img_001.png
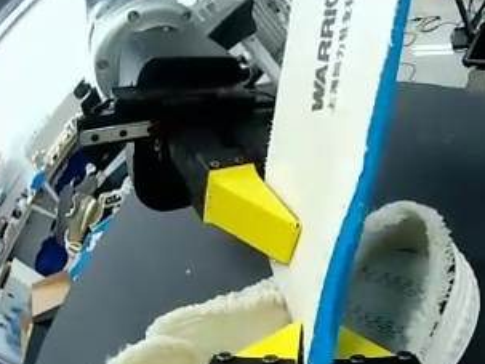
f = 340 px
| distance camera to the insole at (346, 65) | 99 millimeters |
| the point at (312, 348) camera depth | 88 millimeters |
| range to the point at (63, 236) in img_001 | 1220 millimeters |
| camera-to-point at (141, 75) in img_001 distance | 176 millimeters |
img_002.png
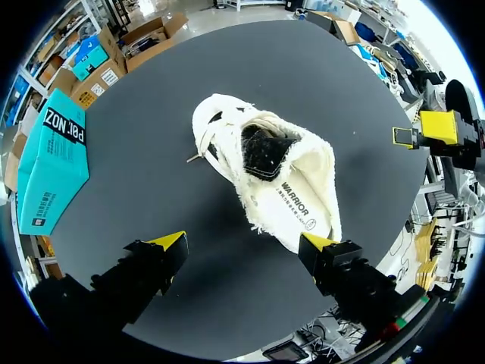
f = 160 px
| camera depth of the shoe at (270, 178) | 114 millimeters |
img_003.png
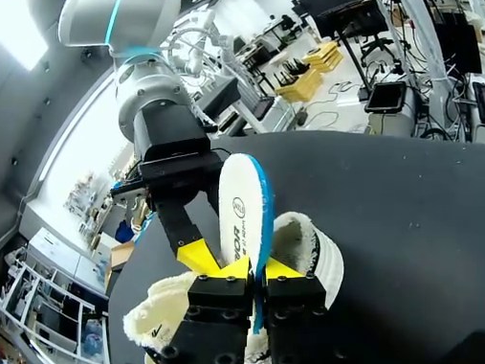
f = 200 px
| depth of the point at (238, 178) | 118 millimeters |
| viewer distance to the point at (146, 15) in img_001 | 230 millimeters |
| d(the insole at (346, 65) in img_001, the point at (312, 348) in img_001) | 87 millimeters |
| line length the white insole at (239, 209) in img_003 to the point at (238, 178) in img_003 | 18 millimeters |
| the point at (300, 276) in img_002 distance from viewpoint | 199 millimeters |
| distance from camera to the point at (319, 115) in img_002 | 250 millimeters |
